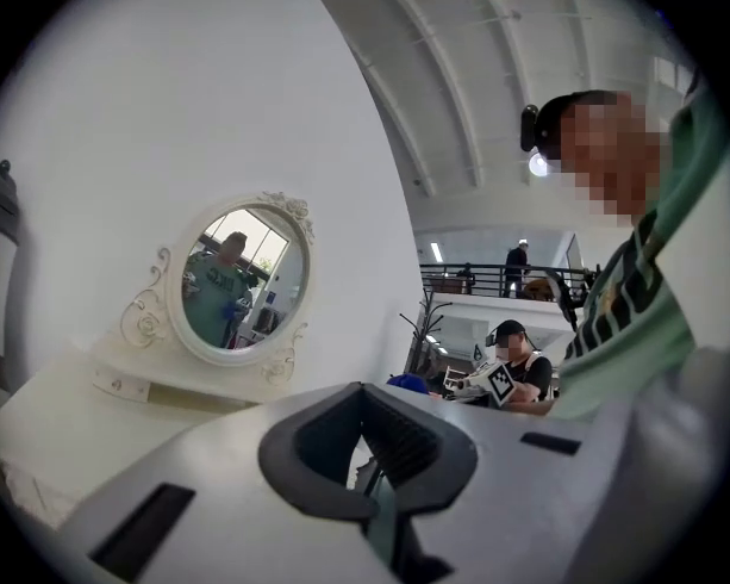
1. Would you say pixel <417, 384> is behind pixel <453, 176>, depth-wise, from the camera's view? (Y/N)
N
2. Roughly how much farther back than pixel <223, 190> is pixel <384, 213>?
roughly 2.7 feet
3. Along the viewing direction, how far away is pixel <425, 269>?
roughly 15.4 feet
